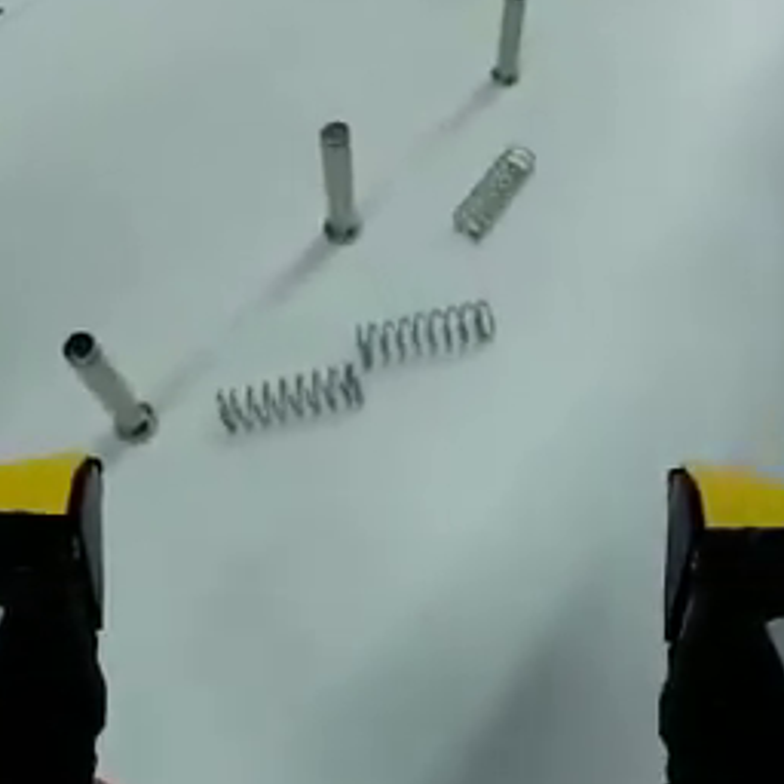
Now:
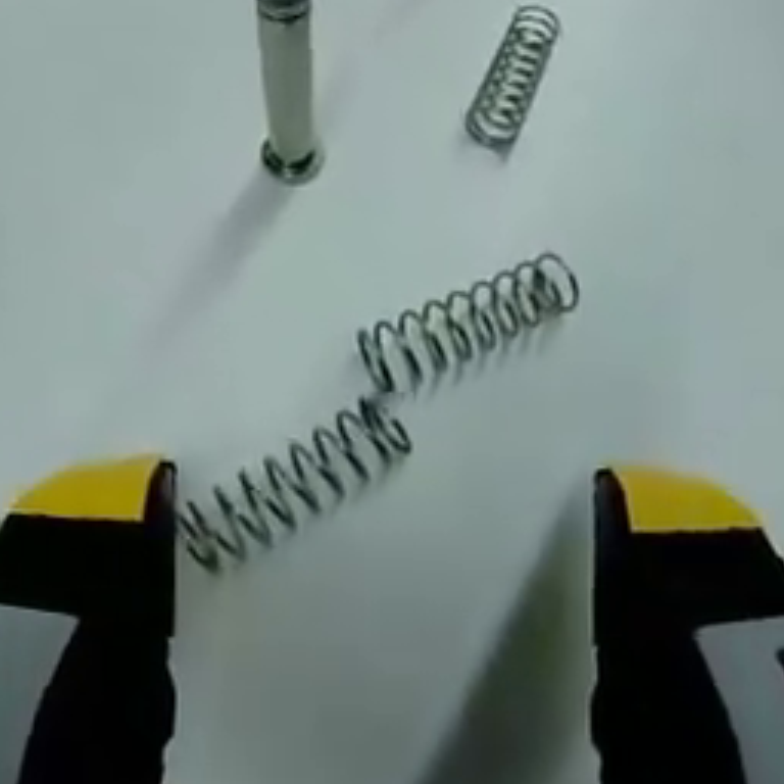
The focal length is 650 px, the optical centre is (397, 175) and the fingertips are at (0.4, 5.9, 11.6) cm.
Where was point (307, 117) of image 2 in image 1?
[349, 206]
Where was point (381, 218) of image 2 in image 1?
[387, 273]
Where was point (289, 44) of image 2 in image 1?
[336, 160]
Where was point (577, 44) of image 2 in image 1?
[551, 173]
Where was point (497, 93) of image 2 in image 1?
[478, 202]
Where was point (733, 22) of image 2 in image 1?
[689, 163]
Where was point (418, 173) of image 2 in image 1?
[416, 249]
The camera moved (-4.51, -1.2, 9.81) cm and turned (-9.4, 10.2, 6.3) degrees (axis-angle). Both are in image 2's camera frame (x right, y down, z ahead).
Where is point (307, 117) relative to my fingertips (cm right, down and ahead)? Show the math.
Match in image 1: (349, 206)
Lens distortion: small
Without the rotation = (349, 206) rotated by (9.4, -10.2, -6.3) degrees = (227, 110)
Parallax in x = 227 - 307 = -80 px
Pixels from centre = 227 - 397 = -170 px
Depth = (focal length * move right - pixels from centre * move ahead) / parallax = (650 * (-4.51) - (-170) * 9.81) / (-80) = (-2931.5 - (-1667.7)) / (-80) = -1263.8 / (-80) = 15.8 cm
Right of the camera = (x - centre x) * depth / focal length = (307 - 397) * 15.8 / 650 = -2.2 cm
Down from the camera = (y - centre y) * depth / focal length = (117 - 175) * 15.8 / 650 = -1.4 cm
From the fingertips = (right, down, depth) - fingertips = (-2.2, -1.4, 15.8) - (0.4, 5.9, 11.6) = (-2.6, -7.3, 4.2) cm
Between the fingers? no
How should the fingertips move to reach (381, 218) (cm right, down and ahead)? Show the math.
Match in image 1: (387, 273)
Lens distortion: small
Without the rotation = (387, 273) rotated by (9.4, -10.2, -6.3) degrees = (276, 173)
Parallax in x = 276 - 381 = -105 px
Pixels from centre = 276 - 397 = -121 px
Depth = (focal length * move right - pixels from centre * move ahead) / parallax = (650 * (-4.51) - (-121) * 9.81) / (-105) = (-2931.5 - (-1187.01)) / (-105) = -1744.49 / (-105) = 16.6 cm
Right of the camera = (x - centre x) * depth / focal length = (381 - 397) * 16.6 / 650 = -0.4 cm
Down from the camera = (y - centre y) * depth / focal length = (218 - 175) * 16.6 / 650 = 1.1 cm
From the fingertips = (right, down, depth) - fingertips = (-0.4, 1.1, 16.6) - (0.4, 5.9, 11.6) = (-0.8, -4.8, 5.0) cm
Between the fingers? no
